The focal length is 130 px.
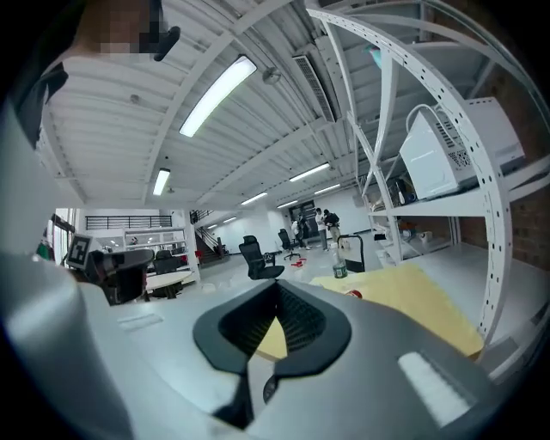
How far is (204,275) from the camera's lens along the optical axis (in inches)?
166.36

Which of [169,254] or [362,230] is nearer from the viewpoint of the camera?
[169,254]

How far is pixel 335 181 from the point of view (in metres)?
5.28

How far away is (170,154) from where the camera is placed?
1.87m

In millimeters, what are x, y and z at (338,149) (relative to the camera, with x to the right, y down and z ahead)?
(1616, -1843, 3134)

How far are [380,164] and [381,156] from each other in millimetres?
151

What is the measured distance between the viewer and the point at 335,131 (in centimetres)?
240.6

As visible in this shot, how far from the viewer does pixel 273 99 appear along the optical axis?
1.46 meters

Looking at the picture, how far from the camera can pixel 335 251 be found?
57.3 centimetres

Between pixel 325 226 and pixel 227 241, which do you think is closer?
pixel 325 226

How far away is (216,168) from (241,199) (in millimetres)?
2658

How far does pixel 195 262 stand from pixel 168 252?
2102mm

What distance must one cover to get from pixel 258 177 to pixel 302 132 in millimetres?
2108

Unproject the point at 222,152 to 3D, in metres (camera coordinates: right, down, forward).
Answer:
(-1.163, -1.307, 2.367)

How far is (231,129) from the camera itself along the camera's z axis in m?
1.85

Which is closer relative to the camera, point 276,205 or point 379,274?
point 379,274

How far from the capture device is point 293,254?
478.4cm
